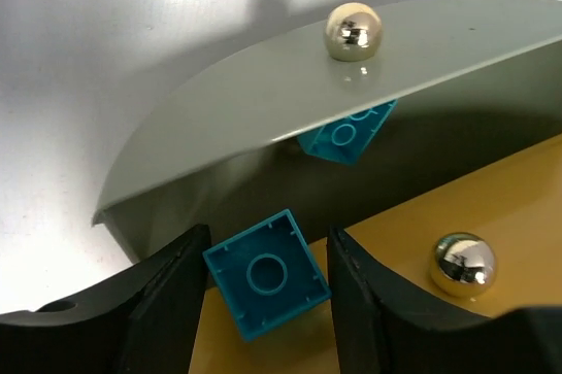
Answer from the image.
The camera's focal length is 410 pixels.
[INFO] the teal-blue lego at <267, 275> grasp width: 1.2 inches
[INFO] width of the brass knob at <355, 30> in scene: 0.8 inches
[INFO] depth to the teal-blue lego at <267, 275>: 5.2 inches
[INFO] the brass knob at <355, 30> depth from viewpoint: 5.9 inches
